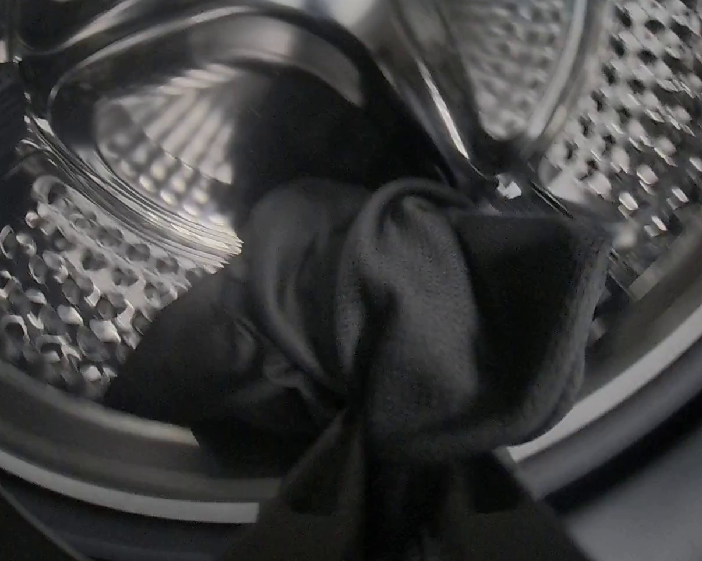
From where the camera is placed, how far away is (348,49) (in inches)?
6.69

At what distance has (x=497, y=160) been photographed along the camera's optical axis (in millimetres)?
266

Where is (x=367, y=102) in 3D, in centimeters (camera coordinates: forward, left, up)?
(20.6, -1.0, 13.5)

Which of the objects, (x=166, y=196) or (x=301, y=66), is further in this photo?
(x=166, y=196)

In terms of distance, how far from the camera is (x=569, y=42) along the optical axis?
0.592 ft

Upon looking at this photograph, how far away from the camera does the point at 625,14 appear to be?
0.12m

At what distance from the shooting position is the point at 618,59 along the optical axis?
0.494ft

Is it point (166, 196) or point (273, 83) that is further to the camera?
point (166, 196)

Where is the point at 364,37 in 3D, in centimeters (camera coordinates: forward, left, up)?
(16.4, -0.4, 16.2)

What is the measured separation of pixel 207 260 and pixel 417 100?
0.751 feet

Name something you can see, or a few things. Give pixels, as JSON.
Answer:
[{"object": "bunched dark garment", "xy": [420, 309]}]

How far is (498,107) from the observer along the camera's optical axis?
232 mm

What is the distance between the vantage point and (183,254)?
0.26 metres

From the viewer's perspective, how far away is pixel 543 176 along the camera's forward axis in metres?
0.26

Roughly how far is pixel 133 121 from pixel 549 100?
0.37 m

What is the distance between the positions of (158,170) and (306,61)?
15.7 cm

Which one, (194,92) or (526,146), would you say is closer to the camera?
(194,92)

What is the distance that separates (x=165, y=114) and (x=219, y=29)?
0.08m
